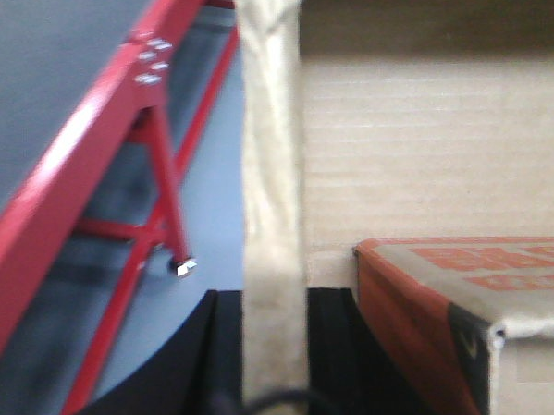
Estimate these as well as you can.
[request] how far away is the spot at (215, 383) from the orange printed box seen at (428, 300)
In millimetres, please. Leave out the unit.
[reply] 90
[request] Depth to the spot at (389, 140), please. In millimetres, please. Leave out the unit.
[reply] 250
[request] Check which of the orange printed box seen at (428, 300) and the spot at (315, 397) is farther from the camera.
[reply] orange printed box seen at (428, 300)
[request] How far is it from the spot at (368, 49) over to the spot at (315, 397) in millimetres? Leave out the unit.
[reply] 214
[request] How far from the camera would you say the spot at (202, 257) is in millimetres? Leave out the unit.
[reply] 1075
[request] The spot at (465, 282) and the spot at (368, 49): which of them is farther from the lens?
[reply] spot at (368, 49)
